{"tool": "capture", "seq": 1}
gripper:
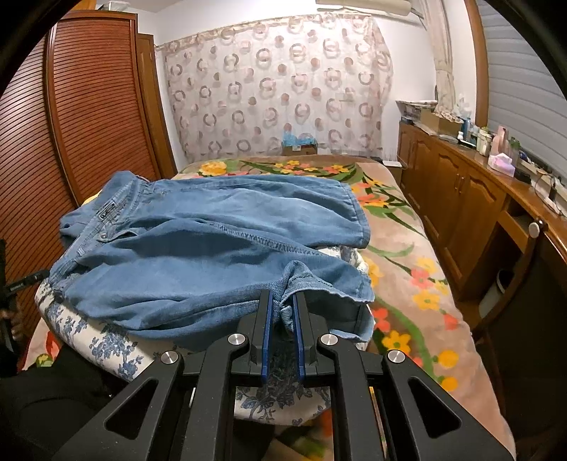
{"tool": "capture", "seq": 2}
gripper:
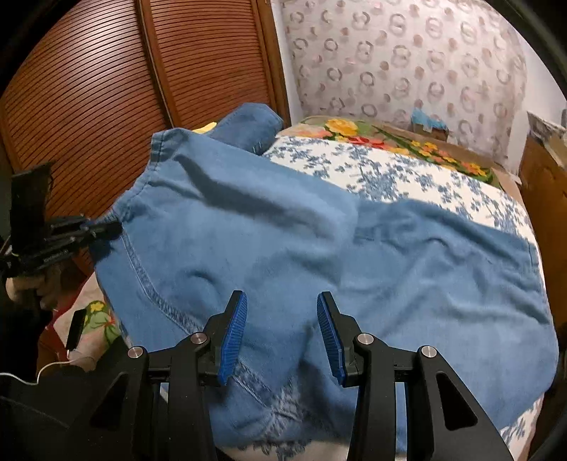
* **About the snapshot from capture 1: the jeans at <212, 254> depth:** 8.0 inches.
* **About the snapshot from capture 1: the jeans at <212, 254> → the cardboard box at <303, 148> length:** 71.0 inches.
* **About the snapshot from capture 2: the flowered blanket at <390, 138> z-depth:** 39.3 inches.
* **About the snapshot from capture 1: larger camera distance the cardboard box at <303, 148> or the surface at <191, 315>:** The cardboard box at <303, 148>.
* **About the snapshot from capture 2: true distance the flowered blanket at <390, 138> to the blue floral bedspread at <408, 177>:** 37.9 inches.
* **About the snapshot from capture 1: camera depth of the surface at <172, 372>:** 2.4 inches.
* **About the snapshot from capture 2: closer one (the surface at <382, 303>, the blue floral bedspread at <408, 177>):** The surface at <382, 303>.
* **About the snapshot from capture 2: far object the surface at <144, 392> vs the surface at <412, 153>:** The surface at <412, 153>.
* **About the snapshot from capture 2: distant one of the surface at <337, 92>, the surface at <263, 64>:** The surface at <337, 92>.
